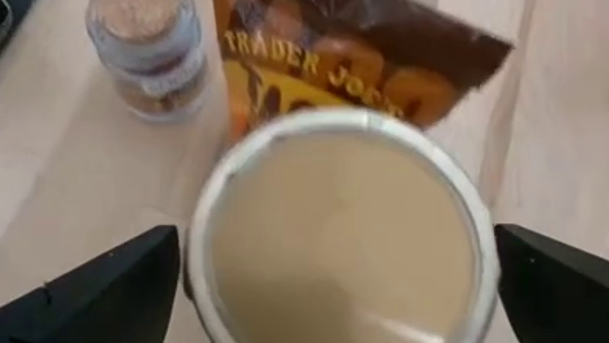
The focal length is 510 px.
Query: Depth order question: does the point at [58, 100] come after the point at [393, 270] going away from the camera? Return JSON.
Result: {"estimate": true}
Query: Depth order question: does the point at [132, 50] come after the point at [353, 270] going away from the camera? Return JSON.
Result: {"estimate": true}
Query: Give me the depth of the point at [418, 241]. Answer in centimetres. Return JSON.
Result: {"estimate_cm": 9.6}
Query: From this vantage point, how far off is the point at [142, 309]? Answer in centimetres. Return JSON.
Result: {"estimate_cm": 8.5}
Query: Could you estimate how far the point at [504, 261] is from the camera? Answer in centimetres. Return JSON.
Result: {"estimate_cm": 10.2}
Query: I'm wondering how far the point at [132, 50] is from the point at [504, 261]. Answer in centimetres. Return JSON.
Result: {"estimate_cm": 13.8}
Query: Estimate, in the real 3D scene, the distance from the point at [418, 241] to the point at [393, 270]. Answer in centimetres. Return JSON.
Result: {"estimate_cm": 0.7}
